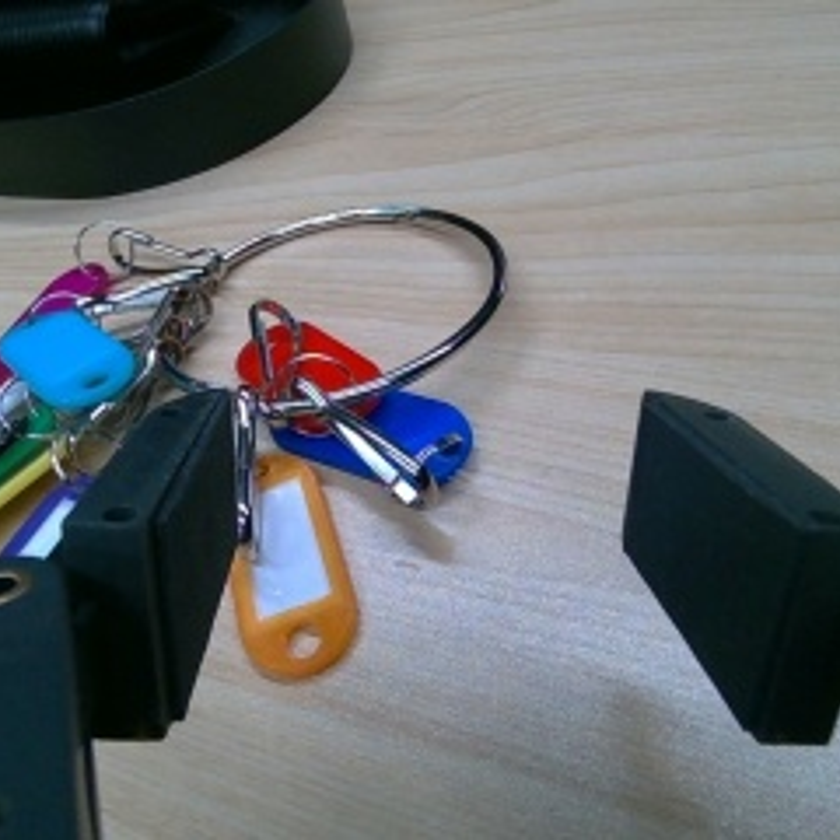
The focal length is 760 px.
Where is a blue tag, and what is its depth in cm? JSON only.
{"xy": [75, 365], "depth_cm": 17.0}
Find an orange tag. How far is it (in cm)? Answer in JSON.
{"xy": [292, 586], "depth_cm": 14.0}
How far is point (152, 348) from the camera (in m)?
0.180
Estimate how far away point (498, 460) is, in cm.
15.2
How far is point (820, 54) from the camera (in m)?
0.224
